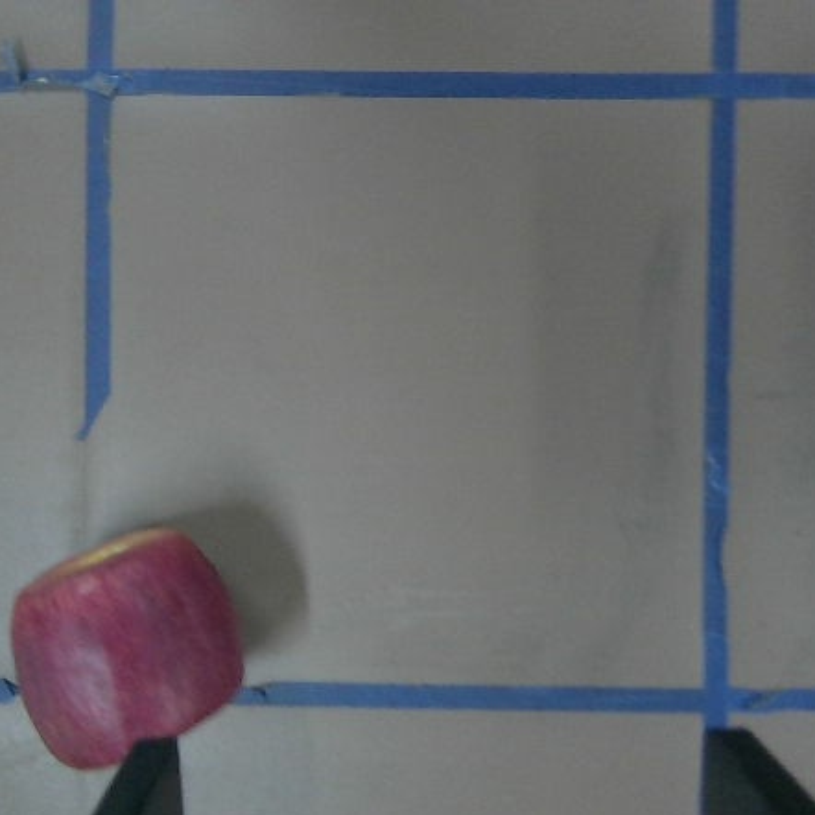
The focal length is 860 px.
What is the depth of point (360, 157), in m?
0.33
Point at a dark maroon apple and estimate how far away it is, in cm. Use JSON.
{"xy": [124, 631], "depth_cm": 27.8}
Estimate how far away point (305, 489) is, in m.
0.34
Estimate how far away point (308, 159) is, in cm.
33.0
